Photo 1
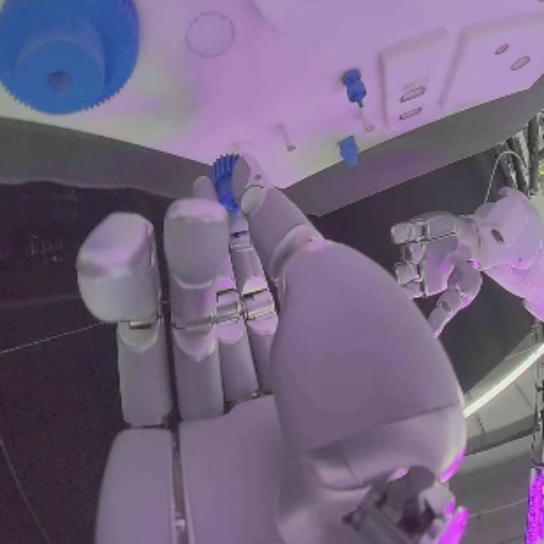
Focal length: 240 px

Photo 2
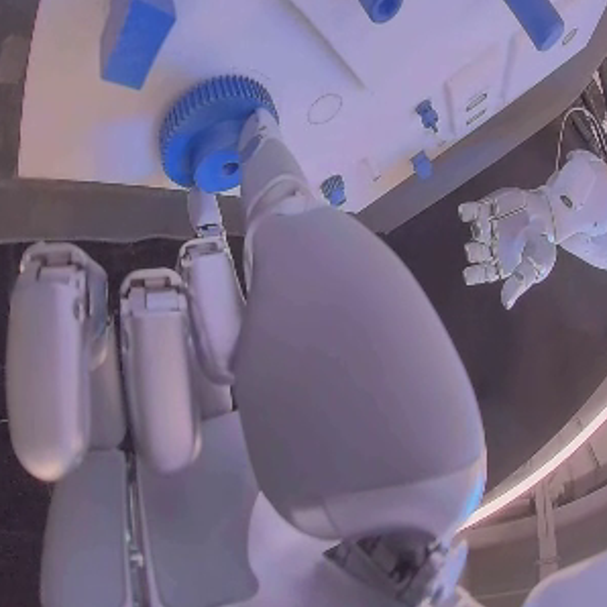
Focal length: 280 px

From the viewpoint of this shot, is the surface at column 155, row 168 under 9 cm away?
No
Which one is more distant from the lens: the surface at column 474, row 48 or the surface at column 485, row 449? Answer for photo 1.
The surface at column 485, row 449
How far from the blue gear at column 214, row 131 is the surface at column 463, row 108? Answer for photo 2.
Roughly 22.5 cm
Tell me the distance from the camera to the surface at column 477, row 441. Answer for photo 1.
Roughly 206.4 cm
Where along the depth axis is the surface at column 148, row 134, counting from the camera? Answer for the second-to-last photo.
Roughly 14.4 cm
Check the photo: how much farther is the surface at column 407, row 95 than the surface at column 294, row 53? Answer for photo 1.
Roughly 4.7 cm
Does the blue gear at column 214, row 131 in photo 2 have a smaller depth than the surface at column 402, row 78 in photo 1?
Yes
